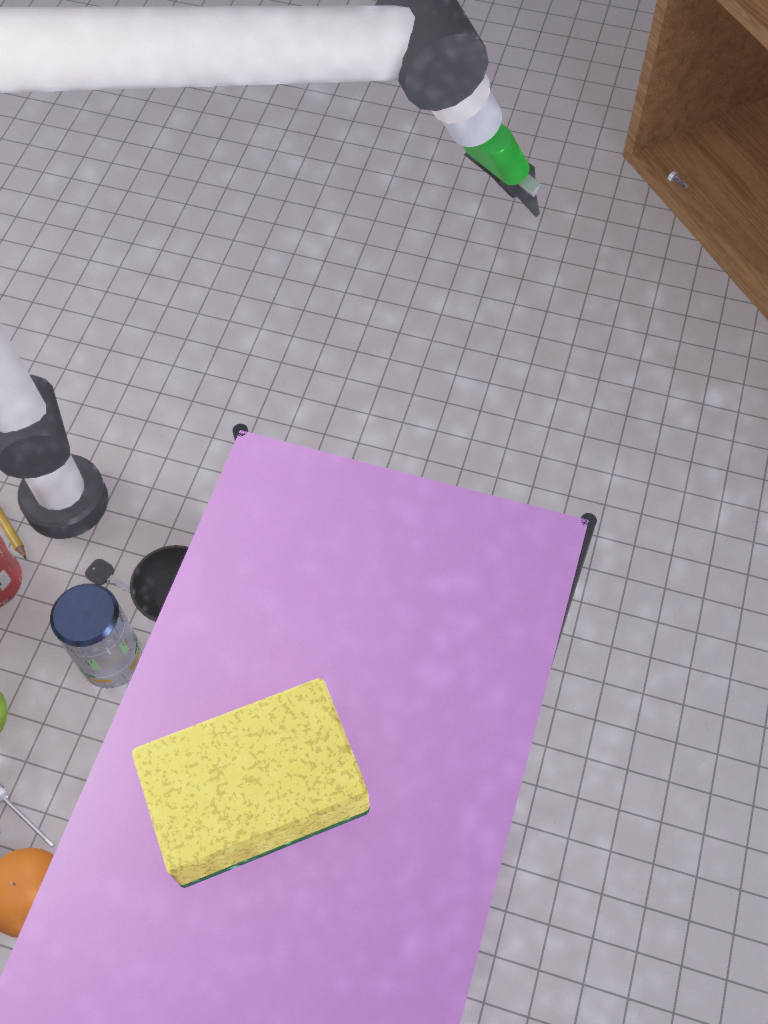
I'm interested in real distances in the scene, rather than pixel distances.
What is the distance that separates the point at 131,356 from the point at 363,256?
32.0 centimetres

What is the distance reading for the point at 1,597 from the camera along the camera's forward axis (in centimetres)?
120.9

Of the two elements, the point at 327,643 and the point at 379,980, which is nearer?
the point at 379,980

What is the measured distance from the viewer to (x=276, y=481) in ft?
2.09

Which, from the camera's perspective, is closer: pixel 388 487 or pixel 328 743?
pixel 328 743

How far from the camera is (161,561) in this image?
123.0 cm

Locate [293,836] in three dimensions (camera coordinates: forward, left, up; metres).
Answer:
(0.529, 0.042, -0.150)

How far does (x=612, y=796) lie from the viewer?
1.12 metres

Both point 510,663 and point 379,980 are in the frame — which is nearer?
point 379,980

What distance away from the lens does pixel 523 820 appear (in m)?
1.11

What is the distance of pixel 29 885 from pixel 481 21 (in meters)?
1.31

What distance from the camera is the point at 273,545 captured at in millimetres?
619

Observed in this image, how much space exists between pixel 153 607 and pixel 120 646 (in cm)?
10.4

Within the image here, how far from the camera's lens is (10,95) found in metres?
1.60

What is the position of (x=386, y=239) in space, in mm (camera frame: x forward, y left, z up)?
(1467, -3, 350)

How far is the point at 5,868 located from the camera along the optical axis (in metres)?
1.03

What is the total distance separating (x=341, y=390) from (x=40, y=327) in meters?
0.39
